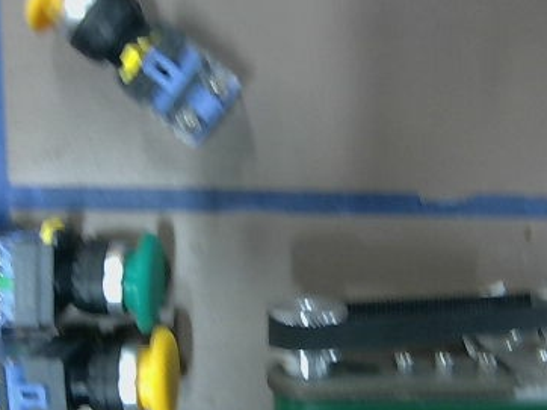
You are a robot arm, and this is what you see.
The range from the camera to pixel (357,64) is 29.1 centimeters.
From the look of it, pixel (23,256) is 26.3 centimeters from the camera.
The straight-line distance between pixel (23,256) and pixel (153,380) is 6.8 centimeters.
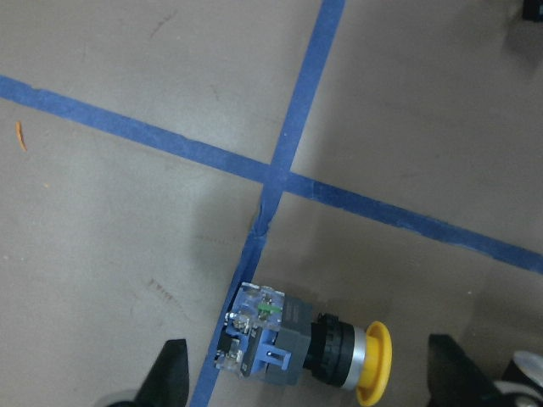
The range from the camera to pixel (103,335) is 21.2 centimeters.
From the look of it, pixel (137,166) is 19.0 centimeters from the camera.
The straight-line distance between pixel (158,336) and pixel (173,187) is 8.3 centimeters.
